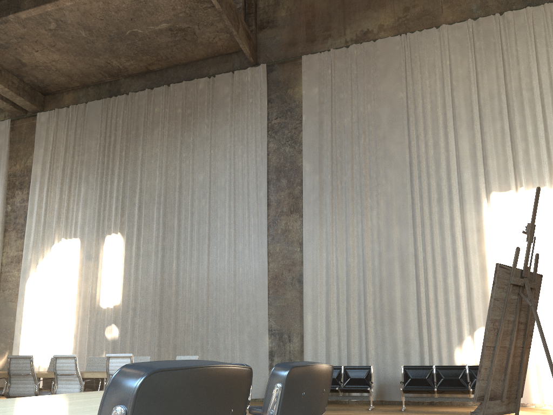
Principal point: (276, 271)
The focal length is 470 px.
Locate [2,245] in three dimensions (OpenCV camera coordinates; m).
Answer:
(-8.45, -0.81, 14.66)

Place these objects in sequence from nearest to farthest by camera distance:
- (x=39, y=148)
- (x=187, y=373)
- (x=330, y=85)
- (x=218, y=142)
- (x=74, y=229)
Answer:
(x=187, y=373)
(x=330, y=85)
(x=218, y=142)
(x=74, y=229)
(x=39, y=148)

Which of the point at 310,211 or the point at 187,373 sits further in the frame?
the point at 310,211

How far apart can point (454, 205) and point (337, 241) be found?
2.67m

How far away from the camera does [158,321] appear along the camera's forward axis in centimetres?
1215

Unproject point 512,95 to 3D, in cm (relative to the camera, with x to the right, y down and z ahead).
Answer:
(514, -383, 1035)

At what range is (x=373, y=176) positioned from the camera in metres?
11.1

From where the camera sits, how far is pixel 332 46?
1222cm

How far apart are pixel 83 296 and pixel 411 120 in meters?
9.66

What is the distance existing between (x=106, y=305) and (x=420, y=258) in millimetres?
8207

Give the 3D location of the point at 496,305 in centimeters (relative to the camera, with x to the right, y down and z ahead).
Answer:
(149, 23, 322)

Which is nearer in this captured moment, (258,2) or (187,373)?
(187,373)

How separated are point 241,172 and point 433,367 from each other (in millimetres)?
6628

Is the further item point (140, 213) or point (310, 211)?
point (140, 213)

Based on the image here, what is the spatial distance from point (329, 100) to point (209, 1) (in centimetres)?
369

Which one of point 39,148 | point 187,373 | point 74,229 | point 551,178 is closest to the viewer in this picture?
point 187,373

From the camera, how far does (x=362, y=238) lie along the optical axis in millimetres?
10920

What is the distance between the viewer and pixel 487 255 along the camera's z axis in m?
9.96

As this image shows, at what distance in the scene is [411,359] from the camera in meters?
10.1

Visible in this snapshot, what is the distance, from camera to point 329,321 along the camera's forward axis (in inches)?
423

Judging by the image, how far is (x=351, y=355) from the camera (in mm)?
10430

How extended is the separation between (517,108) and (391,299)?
497cm

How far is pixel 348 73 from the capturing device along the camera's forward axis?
38.5ft
